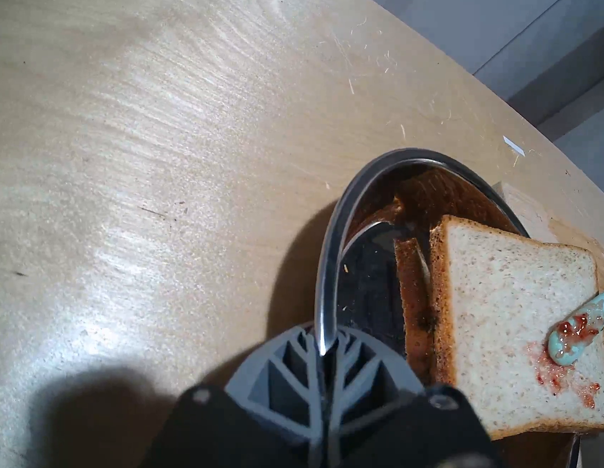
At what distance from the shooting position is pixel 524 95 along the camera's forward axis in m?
1.82

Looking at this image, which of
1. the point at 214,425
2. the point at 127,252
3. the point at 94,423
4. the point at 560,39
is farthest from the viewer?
the point at 560,39

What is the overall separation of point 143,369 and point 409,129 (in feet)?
0.81

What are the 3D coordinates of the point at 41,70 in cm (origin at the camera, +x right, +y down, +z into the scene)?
(-11.6, -7.1, 13.8)

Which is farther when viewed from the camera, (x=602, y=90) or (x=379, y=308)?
(x=602, y=90)

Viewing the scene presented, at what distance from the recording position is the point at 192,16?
7.83 inches

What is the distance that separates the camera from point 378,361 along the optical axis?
0.09 meters

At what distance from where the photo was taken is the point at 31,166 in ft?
0.40

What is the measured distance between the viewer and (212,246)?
146mm

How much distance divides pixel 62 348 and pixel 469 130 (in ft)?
1.21

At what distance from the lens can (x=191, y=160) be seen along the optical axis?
6.22 inches

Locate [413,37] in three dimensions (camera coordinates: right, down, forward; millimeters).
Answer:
(125, -224, 366)

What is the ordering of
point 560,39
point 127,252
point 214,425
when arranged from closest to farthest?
point 214,425, point 127,252, point 560,39

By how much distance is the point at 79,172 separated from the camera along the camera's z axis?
131 millimetres

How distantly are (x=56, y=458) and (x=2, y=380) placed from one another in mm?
29

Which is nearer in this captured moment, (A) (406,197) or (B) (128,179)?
(B) (128,179)

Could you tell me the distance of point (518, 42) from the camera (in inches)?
61.08

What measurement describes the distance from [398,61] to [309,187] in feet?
0.69

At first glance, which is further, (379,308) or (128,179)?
(379,308)

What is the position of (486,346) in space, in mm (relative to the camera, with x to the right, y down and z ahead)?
(83, 51, 146)

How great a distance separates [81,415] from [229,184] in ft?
0.35

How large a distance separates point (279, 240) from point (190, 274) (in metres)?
0.04

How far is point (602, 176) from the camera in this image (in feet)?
6.88
